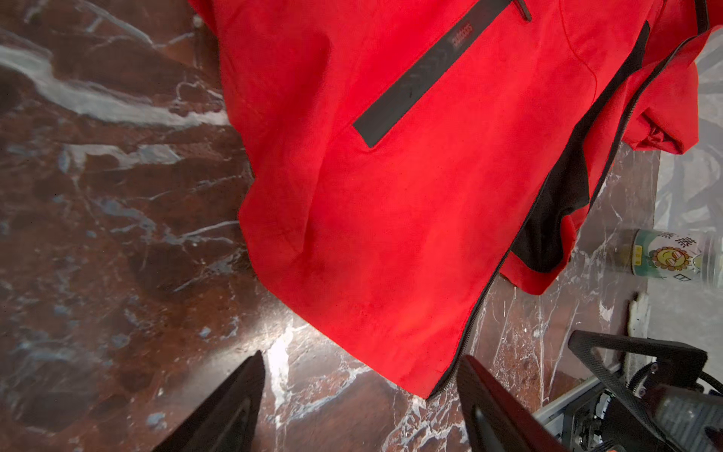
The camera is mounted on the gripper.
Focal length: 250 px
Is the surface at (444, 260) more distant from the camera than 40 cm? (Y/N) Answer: N
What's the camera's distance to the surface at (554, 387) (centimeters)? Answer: From the viewpoint of this photo, the surface at (554, 387) is 31.5 cm away.
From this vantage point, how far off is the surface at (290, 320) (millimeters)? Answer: The surface at (290, 320) sits 140 mm from the camera.
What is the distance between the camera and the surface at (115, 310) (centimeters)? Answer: Relative to the camera, the surface at (115, 310) sits at a depth of 10.4 cm.
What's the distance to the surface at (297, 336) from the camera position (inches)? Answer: The surface at (297, 336) appears at a camera distance of 5.6 in.
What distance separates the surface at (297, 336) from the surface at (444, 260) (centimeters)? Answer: Measured in 3D, the distance from the surface at (297, 336) to the surface at (444, 260) is 10.8 cm.
